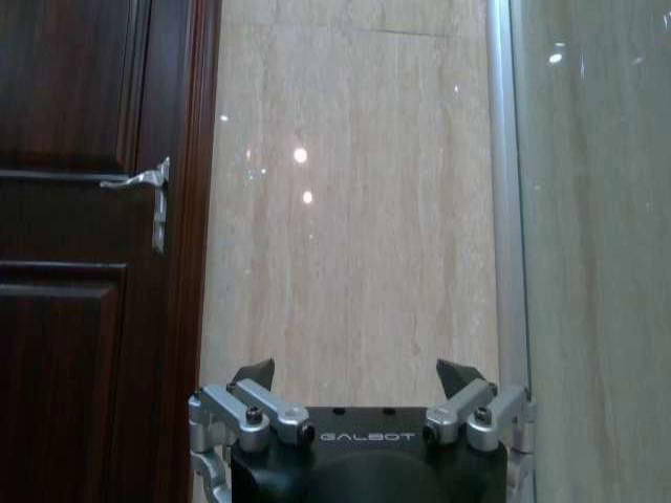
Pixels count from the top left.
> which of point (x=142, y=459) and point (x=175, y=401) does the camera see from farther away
Point (x=142, y=459).
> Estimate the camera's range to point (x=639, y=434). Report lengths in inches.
22.7 inches.
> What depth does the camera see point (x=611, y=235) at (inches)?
24.4 inches.
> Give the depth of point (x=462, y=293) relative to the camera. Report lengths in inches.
23.3 inches.
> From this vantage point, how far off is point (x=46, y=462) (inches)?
24.3 inches.
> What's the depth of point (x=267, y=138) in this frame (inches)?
24.0 inches.
